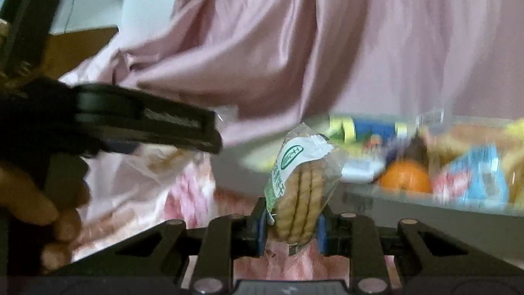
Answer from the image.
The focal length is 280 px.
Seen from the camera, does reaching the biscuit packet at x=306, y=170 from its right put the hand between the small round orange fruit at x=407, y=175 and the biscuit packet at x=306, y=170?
Yes.
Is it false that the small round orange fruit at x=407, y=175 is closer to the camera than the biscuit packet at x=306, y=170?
Yes.
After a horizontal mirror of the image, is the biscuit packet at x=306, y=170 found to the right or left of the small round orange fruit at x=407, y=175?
Right.
